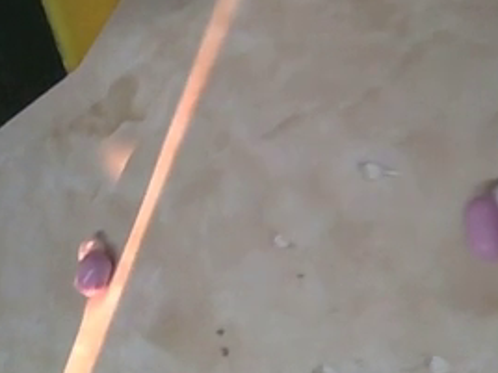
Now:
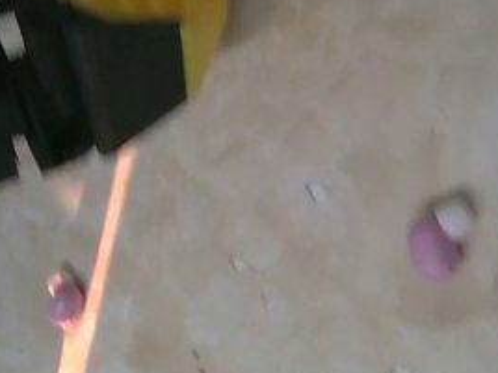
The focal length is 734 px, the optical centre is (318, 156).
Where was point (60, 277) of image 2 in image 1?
[92, 245]
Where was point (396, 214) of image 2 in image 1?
[451, 195]
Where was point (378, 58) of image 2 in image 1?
[450, 38]
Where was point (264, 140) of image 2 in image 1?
[323, 115]
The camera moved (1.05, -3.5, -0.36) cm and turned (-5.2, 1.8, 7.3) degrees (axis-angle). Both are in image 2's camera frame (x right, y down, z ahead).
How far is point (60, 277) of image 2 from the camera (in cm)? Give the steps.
In image 1: (92, 245)
Lens distortion: small
Without the rotation = (92, 245) rotated by (5.2, -1.8, -7.3) degrees = (78, 208)
Shift in y = 208 - 277 = -69 px
Pixels from centre = 208 - 156 = 52 px
Depth = (focal length · move down - pixels from centre · move ahead) / shift = (734 · (-3.5) - 52 · (-0.36)) / (-69) = (-2569 - (-18.72)) / (-69) = -2550.28 / (-69) = 37.0 cm
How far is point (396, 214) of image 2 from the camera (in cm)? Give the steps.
In image 1: (451, 195)
Lens distortion: small
Without the rotation = (451, 195) rotated by (5.2, -1.8, -7.3) degrees = (427, 113)
Shift in y = 113 - 214 = -101 px
Pixels from centre = 113 - 156 = -43 px
Depth = (focal length · move down - pixels from centre · move ahead) / shift = (734 · (-3.5) - (-43) · (-0.36)) / (-101) = (-2569 - 15.48) / (-101) = -2584.48 / (-101) = 25.6 cm
